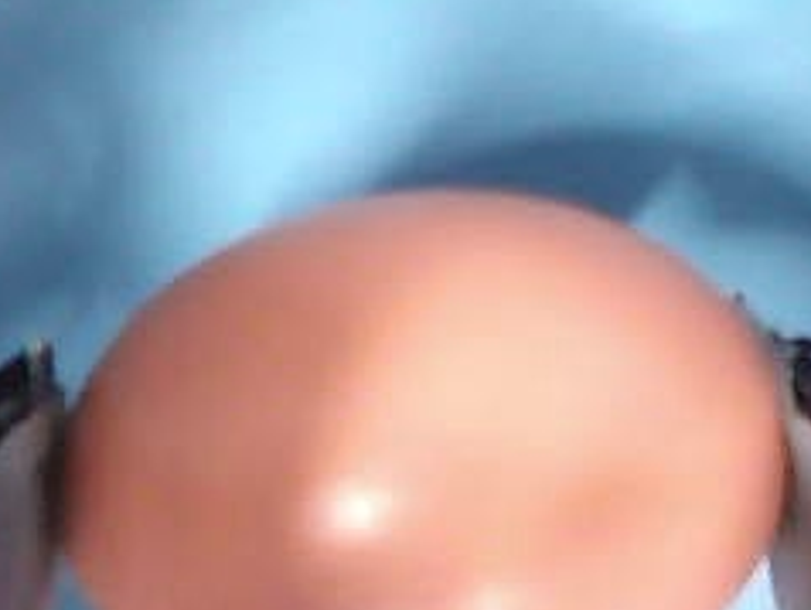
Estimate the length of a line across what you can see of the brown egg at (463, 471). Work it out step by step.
Physical size ≈ 5.4 cm
Edge pixels: (66, 471), (785, 471)
Size in pixels = 785 − 66 = 719 px
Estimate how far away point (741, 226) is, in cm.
14.4
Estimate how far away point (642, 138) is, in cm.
14.1
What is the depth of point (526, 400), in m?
0.106
